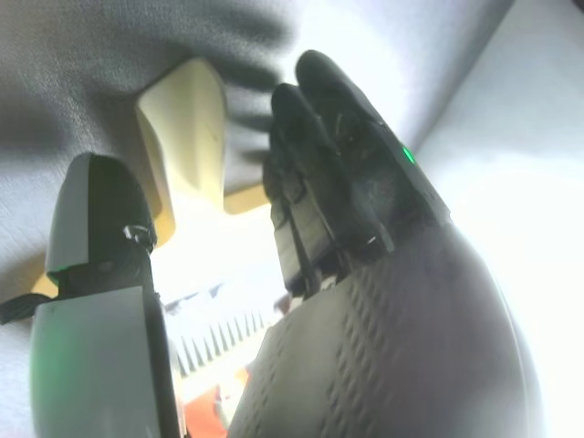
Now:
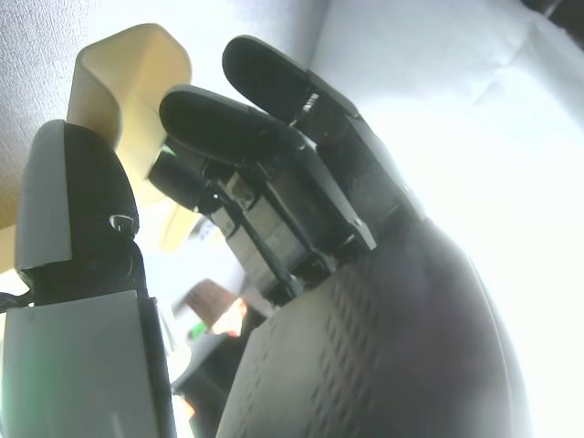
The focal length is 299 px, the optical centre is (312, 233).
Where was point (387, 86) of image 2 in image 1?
[512, 147]
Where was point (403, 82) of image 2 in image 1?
[530, 146]
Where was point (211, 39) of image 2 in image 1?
[381, 101]
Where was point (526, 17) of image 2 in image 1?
out of view
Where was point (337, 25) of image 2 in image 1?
[471, 91]
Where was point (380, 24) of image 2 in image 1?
[515, 96]
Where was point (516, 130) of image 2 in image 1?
out of view
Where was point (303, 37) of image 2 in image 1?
[440, 100]
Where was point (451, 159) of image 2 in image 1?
[568, 219]
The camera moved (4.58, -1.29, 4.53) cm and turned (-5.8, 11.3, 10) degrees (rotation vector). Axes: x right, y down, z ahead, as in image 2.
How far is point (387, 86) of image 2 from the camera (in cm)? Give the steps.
In image 1: (512, 147)
Lens distortion: small
Without the rotation = (512, 147) rotated by (5.8, -11.3, -10) degrees = (423, 97)
Disparity in x = 423 - 387 = 36 px
Pixels from centre = 423 - 312 = 111 px
Depth = (focal length * move right - pixels from centre * move ahead) / disparity = (299 * 4.58 - 111 * 4.53) / 36 = (1369.42 - 502.83) / 36 = 866.59 / 36 = 24.1 cm
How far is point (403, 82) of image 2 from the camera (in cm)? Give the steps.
In image 1: (530, 146)
Lens distortion: small
Without the rotation = (530, 146) rotated by (5.8, -11.3, -10) degrees = (438, 94)
Disparity in x = 438 - 403 = 35 px
Pixels from centre = 438 - 312 = 126 px
Depth = (focal length * move right - pixels from centre * move ahead) / disparity = (299 * 4.58 - 126 * 4.53) / 35 = (1369.42 - 570.78) / 35 = 798.64 / 35 = 22.8 cm
